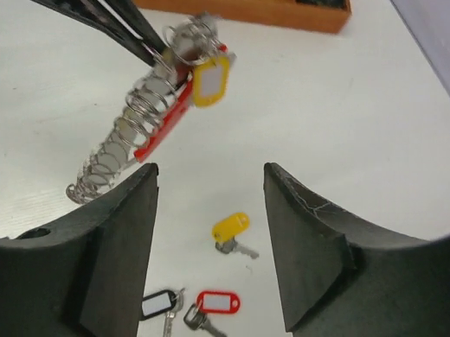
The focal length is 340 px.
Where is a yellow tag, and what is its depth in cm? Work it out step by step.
Position in the image: (226, 229)
Edges: (213, 237), (247, 218)
Size in pixels = √((247 − 213)² + (237 − 218)²) = 39 px
Real size ≈ 4.8 cm
Distance from the camera = focal length × real size / size in pixels = 340 × 4.8 / 39 = 41.8 cm
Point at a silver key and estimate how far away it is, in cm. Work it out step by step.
Position in the image: (229, 246)
Edges: (215, 243), (253, 250)
Size in pixels = √((253 − 215)² + (250 − 243)²) = 39 px
Real size ≈ 4.5 cm
Distance from the camera = focal length × real size / size in pixels = 340 × 4.5 / 39 = 39.2 cm
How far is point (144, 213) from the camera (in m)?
0.119
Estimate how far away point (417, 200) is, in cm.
44.9
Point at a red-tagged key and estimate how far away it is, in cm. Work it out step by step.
Position in the image: (210, 302)
Edges: (196, 301), (239, 303)
Size in pixels = √((239 − 196)² + (303 − 301)²) = 43 px
Real size ≈ 4.8 cm
Distance from the camera = focal length × real size / size in pixels = 340 × 4.8 / 43 = 38.0 cm
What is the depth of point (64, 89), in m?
0.452
